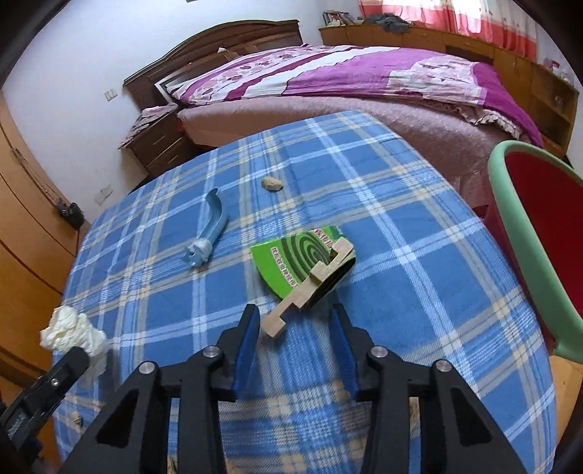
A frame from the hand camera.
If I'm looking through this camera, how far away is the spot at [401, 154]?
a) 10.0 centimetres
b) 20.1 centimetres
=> b
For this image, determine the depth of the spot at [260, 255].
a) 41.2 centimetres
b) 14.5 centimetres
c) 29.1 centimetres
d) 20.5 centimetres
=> b
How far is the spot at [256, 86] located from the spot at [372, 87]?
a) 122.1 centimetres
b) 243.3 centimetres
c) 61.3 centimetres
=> c
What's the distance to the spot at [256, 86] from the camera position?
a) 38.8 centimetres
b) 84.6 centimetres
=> b
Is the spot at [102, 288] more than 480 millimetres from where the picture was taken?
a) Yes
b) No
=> b
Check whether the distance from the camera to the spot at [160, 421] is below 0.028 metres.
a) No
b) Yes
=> a
